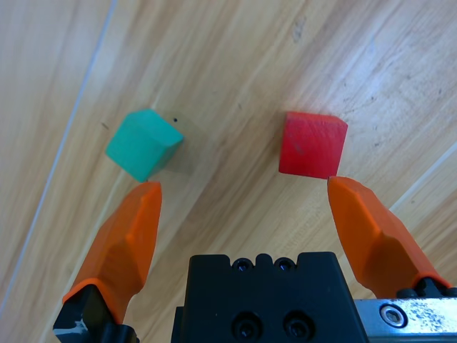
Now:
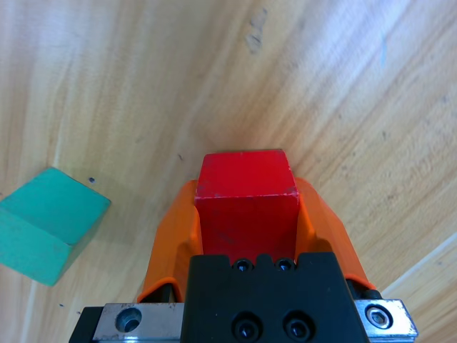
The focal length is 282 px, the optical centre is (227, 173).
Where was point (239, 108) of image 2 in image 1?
[283, 75]
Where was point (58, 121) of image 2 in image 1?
[164, 76]
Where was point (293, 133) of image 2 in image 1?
[315, 94]
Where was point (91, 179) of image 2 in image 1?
[175, 119]
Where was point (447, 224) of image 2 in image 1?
[416, 168]
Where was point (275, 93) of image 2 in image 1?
[306, 66]
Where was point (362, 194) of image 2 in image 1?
[358, 141]
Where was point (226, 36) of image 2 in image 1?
[281, 30]
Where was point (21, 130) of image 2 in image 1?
[138, 81]
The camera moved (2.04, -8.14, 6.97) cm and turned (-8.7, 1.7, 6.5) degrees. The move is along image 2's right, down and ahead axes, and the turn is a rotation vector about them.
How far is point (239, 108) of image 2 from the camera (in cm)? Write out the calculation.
Same point in image 1: (283, 75)
Lens distortion: small
Corrected for the turn = (283, 75) rotated by (8.7, -1.7, -6.5) degrees = (263, 19)
Disparity in y = 19 - 108 = -89 px
Pixels from centre = 19 - 173 = -154 px
Depth = (focal length * move down - pixels from centre * move ahead) / disparity = (282 * (-8.14) - (-154) * 6.97) / (-89) = (-2295.48 - (-1073.38)) / (-89) = -1222.1 / (-89) = 13.7 cm
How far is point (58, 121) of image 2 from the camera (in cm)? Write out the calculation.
Same point in image 1: (164, 76)
Lens distortion: small
Corrected for the turn = (164, 76) rotated by (8.7, -1.7, -6.5) degrees = (137, 33)
Disparity in y = 33 - 121 = -88 px
Pixels from centre = 33 - 173 = -140 px
Depth = (focal length * move down - pixels from centre * move ahead) / disparity = (282 * (-8.14) - (-140) * 6.97) / (-88) = (-2295.48 - (-975.8)) / (-88) = -1319.68 / (-88) = 15.0 cm
